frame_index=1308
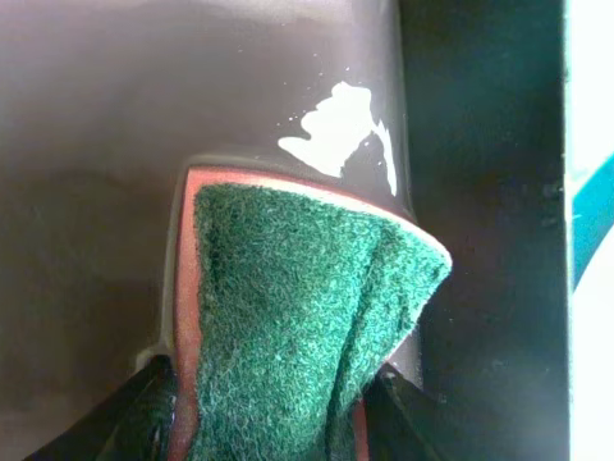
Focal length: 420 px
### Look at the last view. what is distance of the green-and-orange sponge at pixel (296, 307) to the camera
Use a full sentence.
Along the camera's viewing axis, the green-and-orange sponge at pixel (296, 307) is 7.6 cm out.

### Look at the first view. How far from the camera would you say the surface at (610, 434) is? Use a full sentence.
From the lens, the surface at (610, 434) is about 12.0 cm away.

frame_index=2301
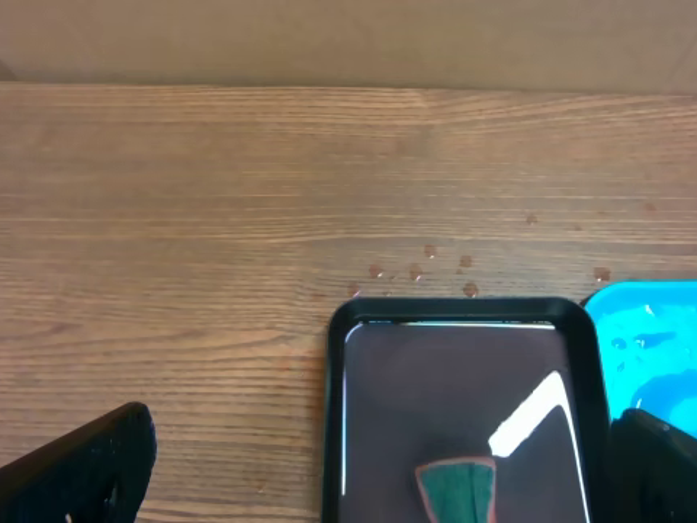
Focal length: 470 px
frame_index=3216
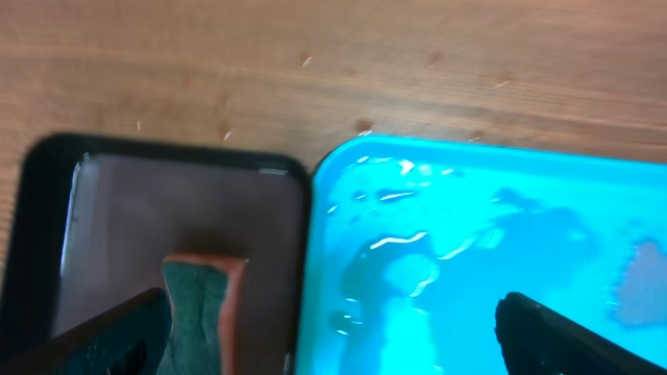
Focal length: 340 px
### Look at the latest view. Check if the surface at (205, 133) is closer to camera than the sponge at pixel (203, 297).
No

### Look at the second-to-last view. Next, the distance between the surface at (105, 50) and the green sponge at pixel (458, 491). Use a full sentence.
The Euclidean distance from the surface at (105, 50) to the green sponge at pixel (458, 491) measures 50.7 cm.

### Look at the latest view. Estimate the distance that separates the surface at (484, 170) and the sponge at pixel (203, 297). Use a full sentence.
The distance separating the surface at (484, 170) and the sponge at pixel (203, 297) is roughly 22.6 cm.

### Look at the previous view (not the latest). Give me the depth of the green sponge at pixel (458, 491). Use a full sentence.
The picture puts the green sponge at pixel (458, 491) at a depth of 29.4 cm.

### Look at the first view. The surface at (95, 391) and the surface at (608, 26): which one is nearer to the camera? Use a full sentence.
Weighing the surface at (95, 391) against the surface at (608, 26) for camera distance, the nearer is the surface at (95, 391).

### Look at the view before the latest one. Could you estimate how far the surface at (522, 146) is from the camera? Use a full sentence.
The depth of the surface at (522, 146) is 43.2 cm.

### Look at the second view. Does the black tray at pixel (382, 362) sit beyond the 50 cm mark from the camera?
No

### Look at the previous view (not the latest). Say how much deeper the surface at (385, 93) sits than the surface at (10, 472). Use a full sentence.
The difference in camera distance, the surface at (385, 93) minus the surface at (10, 472), is 40.2 cm.

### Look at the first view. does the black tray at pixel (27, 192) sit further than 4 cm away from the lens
Yes

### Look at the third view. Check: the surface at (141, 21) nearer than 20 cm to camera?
No

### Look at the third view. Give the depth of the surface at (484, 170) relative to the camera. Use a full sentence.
Measured from the camera, the surface at (484, 170) is 26.6 cm away.

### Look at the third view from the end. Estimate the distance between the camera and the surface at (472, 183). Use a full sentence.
The depth of the surface at (472, 183) is 8.1 cm.

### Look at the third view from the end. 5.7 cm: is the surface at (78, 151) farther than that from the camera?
Yes

